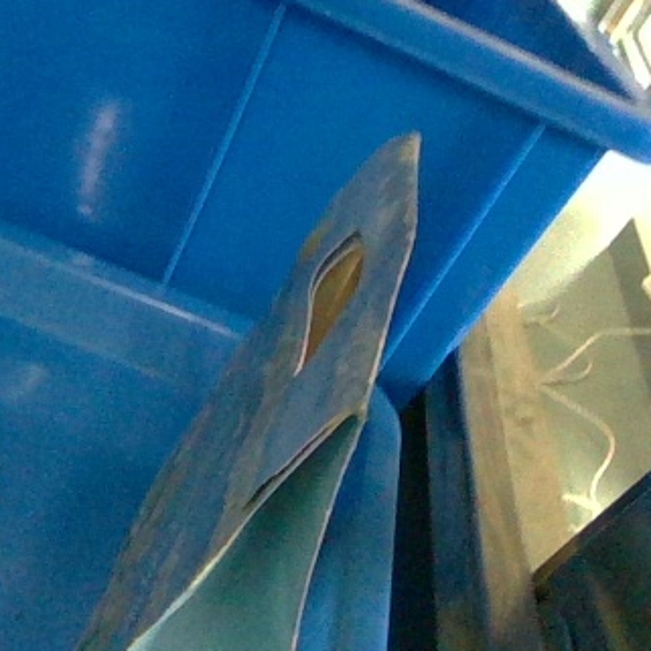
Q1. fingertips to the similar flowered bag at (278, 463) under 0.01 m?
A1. No

